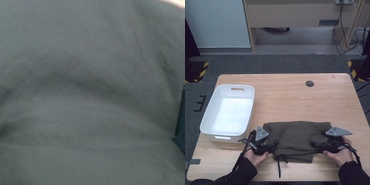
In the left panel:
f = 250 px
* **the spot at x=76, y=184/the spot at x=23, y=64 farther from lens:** the spot at x=23, y=64
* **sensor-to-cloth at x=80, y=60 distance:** 14.7 cm
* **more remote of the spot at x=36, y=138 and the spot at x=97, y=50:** the spot at x=97, y=50
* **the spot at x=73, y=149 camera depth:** 10.5 cm
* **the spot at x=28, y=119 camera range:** 11.9 cm
